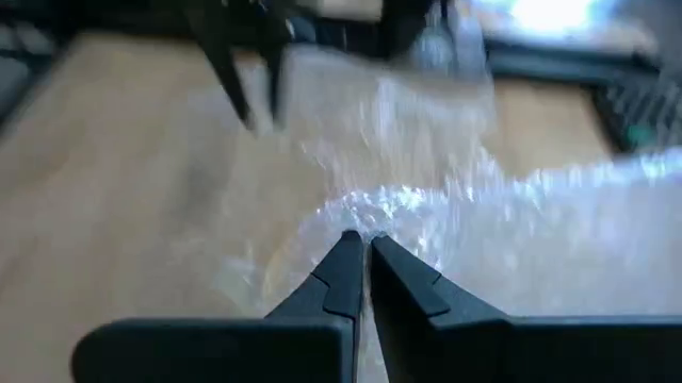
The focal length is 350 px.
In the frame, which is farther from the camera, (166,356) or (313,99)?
(313,99)

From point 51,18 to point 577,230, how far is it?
476 millimetres

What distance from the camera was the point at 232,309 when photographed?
0.201 metres

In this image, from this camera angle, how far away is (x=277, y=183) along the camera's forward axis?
0.245 meters

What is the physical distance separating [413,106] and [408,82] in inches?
1.16

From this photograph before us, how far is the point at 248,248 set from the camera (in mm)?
220

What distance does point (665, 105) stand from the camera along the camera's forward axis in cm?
33.1

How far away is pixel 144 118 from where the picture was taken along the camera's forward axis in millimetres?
261

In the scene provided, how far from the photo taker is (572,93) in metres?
0.336

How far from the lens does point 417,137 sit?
0.281 meters

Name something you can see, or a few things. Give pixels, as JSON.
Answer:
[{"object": "bubble wrap", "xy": [373, 207]}]

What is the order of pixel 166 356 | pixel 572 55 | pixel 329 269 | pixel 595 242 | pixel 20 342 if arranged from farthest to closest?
1. pixel 572 55
2. pixel 595 242
3. pixel 20 342
4. pixel 329 269
5. pixel 166 356

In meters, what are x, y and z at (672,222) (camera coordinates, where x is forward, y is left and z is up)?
(0.267, -0.259, -0.023)

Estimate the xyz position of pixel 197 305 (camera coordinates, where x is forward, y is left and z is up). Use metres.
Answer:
(0.200, 0.083, -0.066)

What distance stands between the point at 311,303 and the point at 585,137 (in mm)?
338

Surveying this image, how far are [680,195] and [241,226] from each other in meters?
0.346

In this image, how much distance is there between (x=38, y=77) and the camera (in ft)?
0.892
